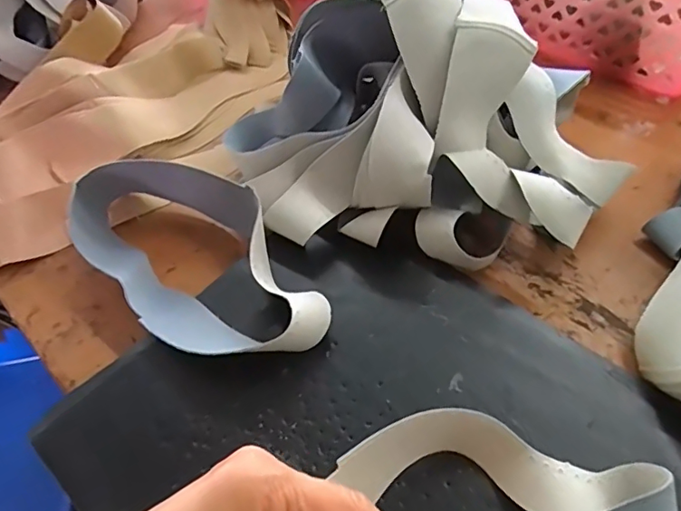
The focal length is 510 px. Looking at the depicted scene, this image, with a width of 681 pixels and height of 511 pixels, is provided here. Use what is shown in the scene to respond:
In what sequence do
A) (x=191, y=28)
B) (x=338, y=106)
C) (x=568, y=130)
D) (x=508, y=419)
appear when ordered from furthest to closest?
(x=191, y=28), (x=568, y=130), (x=338, y=106), (x=508, y=419)

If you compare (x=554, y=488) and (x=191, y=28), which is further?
(x=191, y=28)

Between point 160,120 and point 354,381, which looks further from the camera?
point 160,120

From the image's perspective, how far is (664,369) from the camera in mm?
351

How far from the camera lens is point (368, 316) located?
0.412 meters

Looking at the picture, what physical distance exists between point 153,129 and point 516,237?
39.0cm

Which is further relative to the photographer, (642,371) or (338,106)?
(338,106)

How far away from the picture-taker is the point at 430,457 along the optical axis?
0.332 meters

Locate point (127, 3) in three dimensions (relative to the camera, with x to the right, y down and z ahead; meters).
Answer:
(-0.290, -0.343, 0.697)

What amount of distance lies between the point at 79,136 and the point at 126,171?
3.66 inches

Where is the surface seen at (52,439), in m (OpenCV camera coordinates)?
(-0.208, 0.133, 0.370)

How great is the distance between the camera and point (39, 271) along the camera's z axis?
47.9 cm

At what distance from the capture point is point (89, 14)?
0.598 metres

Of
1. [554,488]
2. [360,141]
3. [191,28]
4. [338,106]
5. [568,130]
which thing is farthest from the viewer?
[191,28]

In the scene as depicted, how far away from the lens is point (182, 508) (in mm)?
186

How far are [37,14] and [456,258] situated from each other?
600mm

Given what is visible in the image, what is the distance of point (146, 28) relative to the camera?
0.728 metres

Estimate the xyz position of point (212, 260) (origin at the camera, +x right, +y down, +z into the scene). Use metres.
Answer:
(-0.120, 0.005, 0.478)

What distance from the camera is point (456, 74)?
1.317 feet

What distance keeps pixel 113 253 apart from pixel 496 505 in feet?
1.177

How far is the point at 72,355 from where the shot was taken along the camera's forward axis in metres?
0.424

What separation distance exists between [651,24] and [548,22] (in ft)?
0.370

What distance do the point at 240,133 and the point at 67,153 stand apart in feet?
0.571
